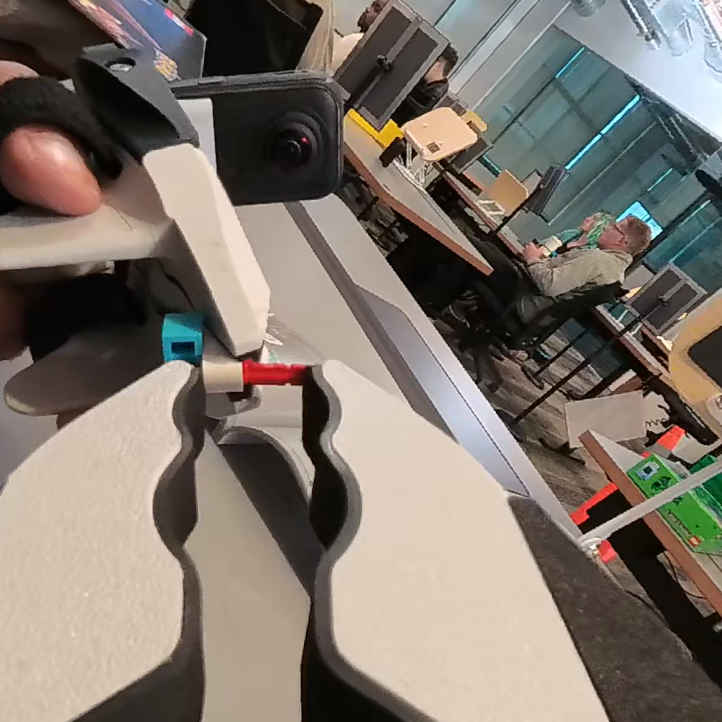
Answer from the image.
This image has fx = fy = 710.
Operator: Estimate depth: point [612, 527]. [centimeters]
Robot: Roughly 56.2 centimeters.
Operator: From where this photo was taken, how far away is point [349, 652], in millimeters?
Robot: Roughly 72 millimeters.
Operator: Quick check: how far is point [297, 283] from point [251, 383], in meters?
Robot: Roughly 0.461 meters.
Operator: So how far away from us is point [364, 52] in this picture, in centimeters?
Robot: Roughly 225.7 centimeters.
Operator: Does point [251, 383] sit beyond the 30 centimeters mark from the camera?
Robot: No.
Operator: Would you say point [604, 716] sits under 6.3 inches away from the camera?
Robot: Yes.
